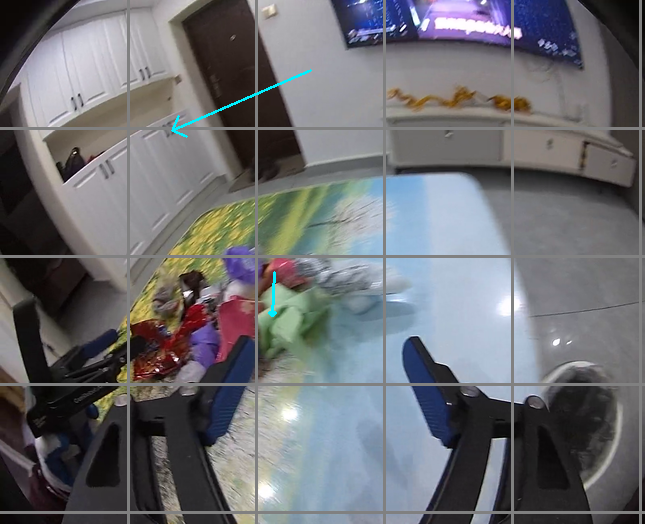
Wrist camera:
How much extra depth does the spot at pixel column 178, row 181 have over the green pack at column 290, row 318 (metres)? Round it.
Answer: Roughly 1.61 meters.
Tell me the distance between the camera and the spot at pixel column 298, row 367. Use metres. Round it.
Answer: Roughly 0.21 meters.
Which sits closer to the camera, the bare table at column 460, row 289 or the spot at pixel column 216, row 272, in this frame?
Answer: The bare table at column 460, row 289.
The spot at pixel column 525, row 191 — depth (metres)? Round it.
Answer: Roughly 1.00 meters.
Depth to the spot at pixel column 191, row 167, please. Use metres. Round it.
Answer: Roughly 1.93 meters.
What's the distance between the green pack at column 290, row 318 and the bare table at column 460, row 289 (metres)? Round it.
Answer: Roughly 0.16 meters.
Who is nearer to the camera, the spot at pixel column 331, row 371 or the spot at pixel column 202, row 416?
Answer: The spot at pixel column 202, row 416.
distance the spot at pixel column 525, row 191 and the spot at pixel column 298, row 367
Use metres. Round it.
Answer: Roughly 1.47 meters.
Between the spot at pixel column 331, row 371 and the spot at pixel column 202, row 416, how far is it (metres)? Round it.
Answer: Roughly 0.14 meters.
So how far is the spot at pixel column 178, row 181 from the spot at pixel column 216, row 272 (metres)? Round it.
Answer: Roughly 2.04 meters.
